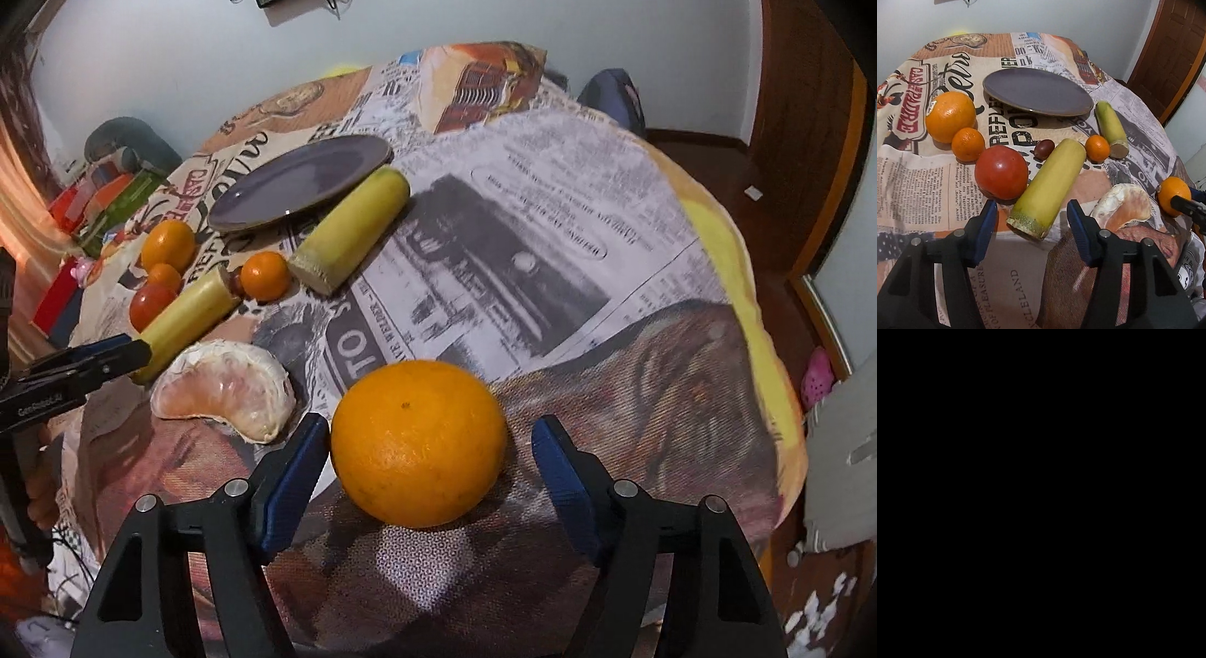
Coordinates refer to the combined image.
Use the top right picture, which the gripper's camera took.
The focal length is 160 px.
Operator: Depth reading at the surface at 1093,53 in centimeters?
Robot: 131.8
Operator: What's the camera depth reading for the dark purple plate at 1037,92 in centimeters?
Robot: 25.3
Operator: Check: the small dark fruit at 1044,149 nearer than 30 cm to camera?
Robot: yes
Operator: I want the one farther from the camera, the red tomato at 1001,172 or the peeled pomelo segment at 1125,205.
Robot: peeled pomelo segment
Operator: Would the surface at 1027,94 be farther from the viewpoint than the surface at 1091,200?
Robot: yes
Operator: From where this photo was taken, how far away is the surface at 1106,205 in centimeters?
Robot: 13.0
